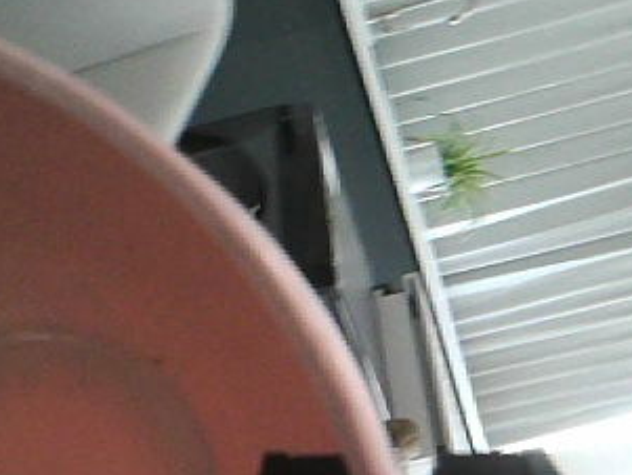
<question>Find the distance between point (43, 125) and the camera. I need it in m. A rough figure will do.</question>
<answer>0.14</answer>
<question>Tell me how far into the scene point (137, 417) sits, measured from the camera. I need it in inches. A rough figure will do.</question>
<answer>7</answer>
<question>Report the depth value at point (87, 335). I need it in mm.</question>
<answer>174</answer>
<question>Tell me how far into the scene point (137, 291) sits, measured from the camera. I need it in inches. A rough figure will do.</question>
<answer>6</answer>
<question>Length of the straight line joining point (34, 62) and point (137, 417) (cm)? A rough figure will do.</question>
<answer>7</answer>
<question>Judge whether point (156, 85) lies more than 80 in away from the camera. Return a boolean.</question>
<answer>False</answer>
